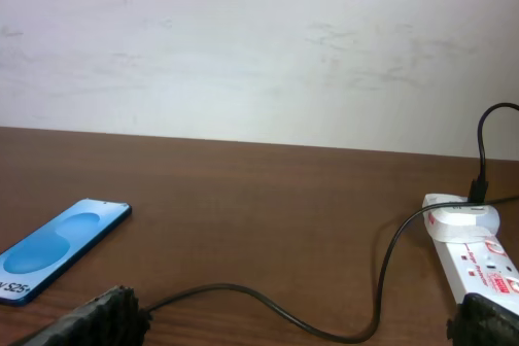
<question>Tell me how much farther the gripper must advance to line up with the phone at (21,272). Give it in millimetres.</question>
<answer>177 mm</answer>
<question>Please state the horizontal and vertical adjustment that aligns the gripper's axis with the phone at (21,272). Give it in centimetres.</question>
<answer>26.7 cm left / 13.5 cm down</answer>
